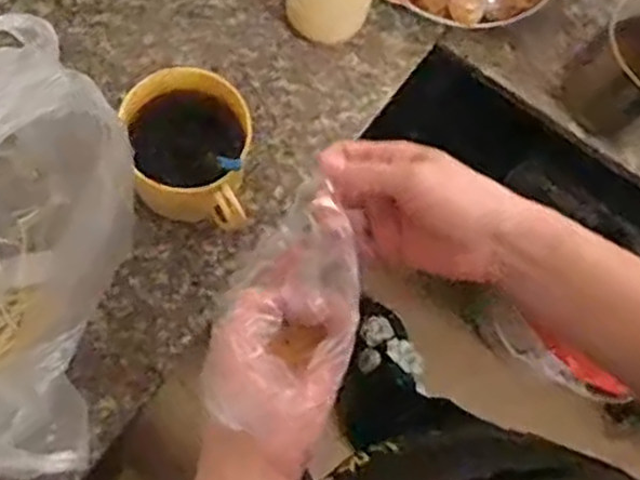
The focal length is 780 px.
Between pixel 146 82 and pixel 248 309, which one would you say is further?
pixel 146 82

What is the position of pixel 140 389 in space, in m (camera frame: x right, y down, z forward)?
(-0.138, 0.113, 0.603)

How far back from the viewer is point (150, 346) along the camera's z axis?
0.610 m

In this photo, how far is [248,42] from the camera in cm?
68.9

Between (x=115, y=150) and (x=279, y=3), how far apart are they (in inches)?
10.35

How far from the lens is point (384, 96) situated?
0.682m

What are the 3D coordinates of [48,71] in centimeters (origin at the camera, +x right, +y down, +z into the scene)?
(-16.7, -10.3, 45.4)

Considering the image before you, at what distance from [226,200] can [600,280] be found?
9.48 inches

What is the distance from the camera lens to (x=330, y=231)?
1.473 feet

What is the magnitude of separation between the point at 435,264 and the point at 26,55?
10.84 inches

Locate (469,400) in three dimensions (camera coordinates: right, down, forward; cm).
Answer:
(22.3, 24.2, 134.0)

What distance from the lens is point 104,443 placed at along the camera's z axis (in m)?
0.594

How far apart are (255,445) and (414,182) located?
166 mm

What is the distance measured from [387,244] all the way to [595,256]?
0.114 meters

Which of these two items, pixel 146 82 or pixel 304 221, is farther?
pixel 146 82

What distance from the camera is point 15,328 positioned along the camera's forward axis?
1.901ft

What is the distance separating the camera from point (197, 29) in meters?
0.684

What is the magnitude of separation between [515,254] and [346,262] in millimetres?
90

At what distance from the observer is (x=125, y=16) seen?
26.47 inches

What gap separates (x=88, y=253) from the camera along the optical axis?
0.524 m
